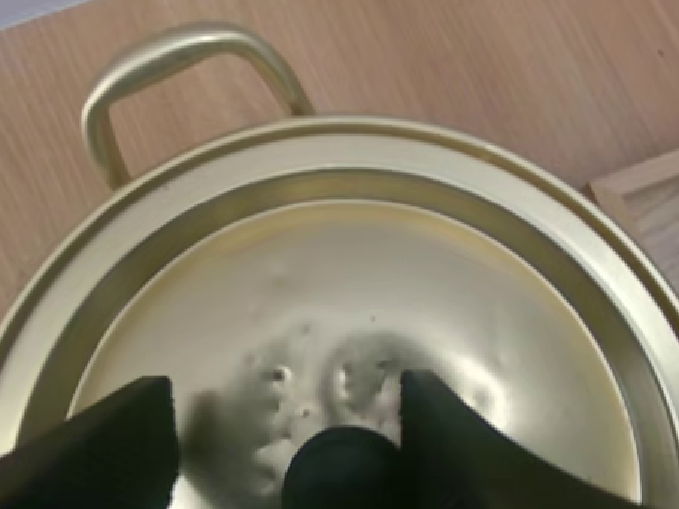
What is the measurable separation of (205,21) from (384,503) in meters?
0.201

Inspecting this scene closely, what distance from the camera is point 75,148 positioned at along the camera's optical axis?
8.90 inches

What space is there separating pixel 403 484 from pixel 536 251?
6.4 cm

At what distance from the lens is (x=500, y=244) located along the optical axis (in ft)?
0.464

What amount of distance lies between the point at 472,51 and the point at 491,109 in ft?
0.086

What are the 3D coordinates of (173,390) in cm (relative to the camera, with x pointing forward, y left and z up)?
(13.4, 3.8, -3.1)

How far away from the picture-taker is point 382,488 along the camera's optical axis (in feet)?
0.359

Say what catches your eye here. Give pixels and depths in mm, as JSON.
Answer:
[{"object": "small black round knob", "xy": [345, 503], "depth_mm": 109}]

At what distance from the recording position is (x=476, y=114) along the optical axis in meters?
0.227

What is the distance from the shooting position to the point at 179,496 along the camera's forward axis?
126 millimetres

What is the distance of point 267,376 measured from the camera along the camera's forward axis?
13.2 cm

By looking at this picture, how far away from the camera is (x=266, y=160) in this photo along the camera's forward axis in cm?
14.0

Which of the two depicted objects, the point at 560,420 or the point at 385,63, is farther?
the point at 385,63

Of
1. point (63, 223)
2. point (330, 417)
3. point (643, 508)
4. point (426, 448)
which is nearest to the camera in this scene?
point (643, 508)

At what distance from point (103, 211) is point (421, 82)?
0.140m

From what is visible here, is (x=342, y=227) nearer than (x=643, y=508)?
No

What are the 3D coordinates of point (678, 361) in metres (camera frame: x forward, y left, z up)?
(0.130, -0.078, -0.025)

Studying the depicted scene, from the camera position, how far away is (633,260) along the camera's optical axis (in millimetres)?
134
